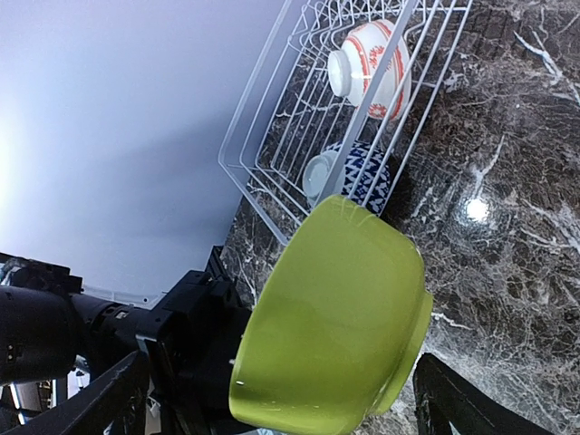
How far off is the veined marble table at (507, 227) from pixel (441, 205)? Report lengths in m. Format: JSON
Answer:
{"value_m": 0.075}
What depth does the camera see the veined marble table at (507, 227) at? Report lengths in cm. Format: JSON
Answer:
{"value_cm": 21.8}
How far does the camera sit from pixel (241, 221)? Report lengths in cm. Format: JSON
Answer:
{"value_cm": 66.3}
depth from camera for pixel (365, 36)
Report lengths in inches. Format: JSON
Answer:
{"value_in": 10.1}
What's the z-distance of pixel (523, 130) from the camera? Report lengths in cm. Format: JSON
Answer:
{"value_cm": 21.4}
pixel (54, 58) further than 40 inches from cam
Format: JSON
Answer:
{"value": false}
